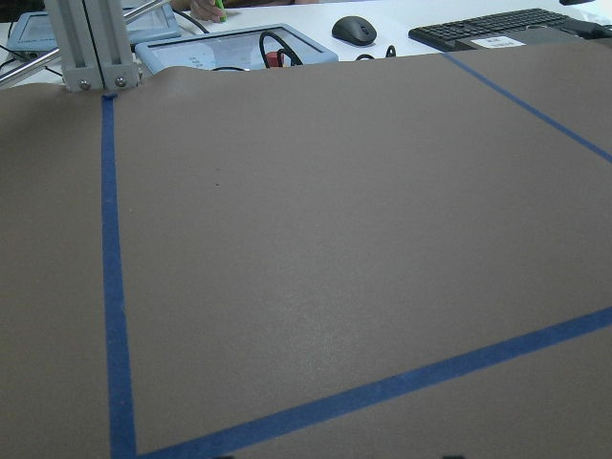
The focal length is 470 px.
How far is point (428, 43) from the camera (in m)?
0.848
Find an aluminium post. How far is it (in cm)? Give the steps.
Pixel: (91, 43)
Edge pixels: (59, 51), (127, 34)
Apparent size = √((127 − 59)² + (51 − 34)²) = 70 px
Real size ≈ 6.4 cm
Distance from the camera = focal length × real size / apparent size = 470 × 6.4 / 70 = 43.0 cm
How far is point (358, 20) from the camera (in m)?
0.868
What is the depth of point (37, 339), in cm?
23.0
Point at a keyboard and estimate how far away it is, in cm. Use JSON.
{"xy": [488, 24], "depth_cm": 86.9}
